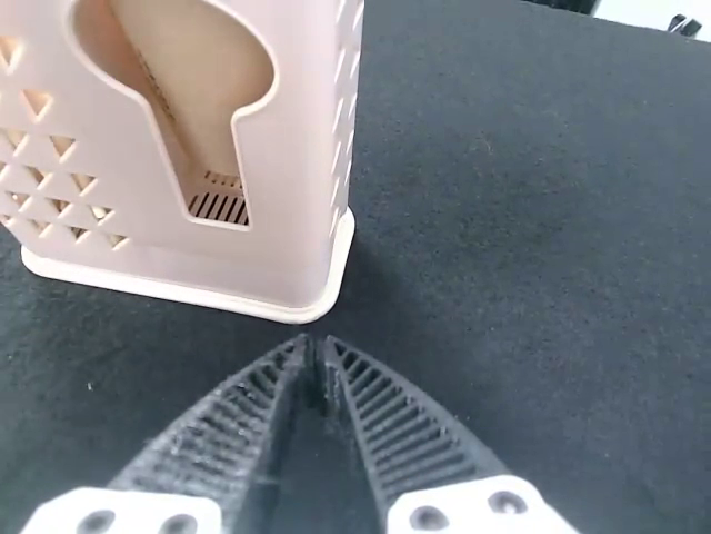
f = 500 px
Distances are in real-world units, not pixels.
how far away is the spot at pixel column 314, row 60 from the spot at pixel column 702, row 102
About 29.9 cm
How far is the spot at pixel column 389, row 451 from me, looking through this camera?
About 9.0 cm
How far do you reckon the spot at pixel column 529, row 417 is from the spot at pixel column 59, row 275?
About 20.0 cm
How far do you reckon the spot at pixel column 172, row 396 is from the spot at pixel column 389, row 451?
About 12.5 cm
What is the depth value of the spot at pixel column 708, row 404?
About 19.6 cm
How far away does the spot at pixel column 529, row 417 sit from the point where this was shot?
About 19.0 cm
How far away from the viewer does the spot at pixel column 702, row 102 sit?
About 30.7 cm
